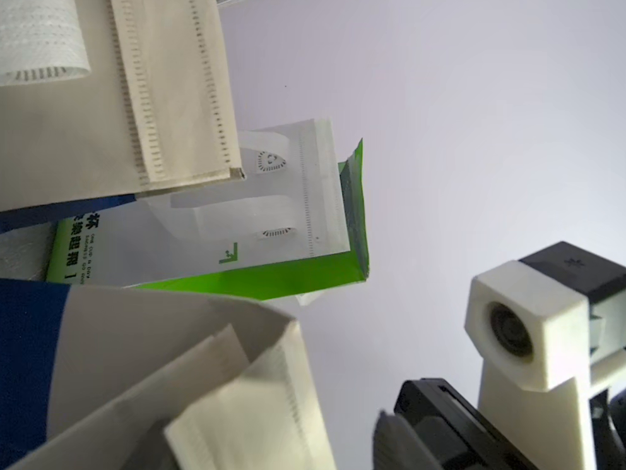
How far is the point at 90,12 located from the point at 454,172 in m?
0.634

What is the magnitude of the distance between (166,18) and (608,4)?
74.1 centimetres

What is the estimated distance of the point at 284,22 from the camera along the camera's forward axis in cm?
69.9

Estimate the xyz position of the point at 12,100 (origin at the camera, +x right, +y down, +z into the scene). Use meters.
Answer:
(-0.098, -0.041, 0.125)

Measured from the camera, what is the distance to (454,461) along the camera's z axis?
0.307 ft

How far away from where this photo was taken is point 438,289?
0.712m

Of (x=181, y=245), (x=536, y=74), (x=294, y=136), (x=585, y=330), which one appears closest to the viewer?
(x=585, y=330)

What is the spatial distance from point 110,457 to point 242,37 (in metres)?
0.723

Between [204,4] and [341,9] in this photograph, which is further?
[341,9]

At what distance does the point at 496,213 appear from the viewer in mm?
692

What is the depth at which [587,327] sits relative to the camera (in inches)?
4.86

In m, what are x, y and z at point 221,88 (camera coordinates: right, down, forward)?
(-0.033, -0.049, 0.144)

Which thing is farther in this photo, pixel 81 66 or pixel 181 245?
pixel 181 245

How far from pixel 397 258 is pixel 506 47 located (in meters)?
0.346

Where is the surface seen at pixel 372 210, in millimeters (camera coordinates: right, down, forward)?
(93, -40, 712)

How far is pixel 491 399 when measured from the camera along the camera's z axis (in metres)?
0.166

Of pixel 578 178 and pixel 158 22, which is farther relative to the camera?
pixel 578 178

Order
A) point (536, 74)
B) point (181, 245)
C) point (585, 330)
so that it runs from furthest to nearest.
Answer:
point (536, 74)
point (181, 245)
point (585, 330)

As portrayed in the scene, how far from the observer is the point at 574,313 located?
4.74 inches

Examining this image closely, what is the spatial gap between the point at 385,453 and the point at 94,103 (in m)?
0.126

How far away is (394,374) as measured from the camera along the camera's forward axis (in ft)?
2.407

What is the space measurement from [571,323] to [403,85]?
623 mm

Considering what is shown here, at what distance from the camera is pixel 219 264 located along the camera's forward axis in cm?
32.3
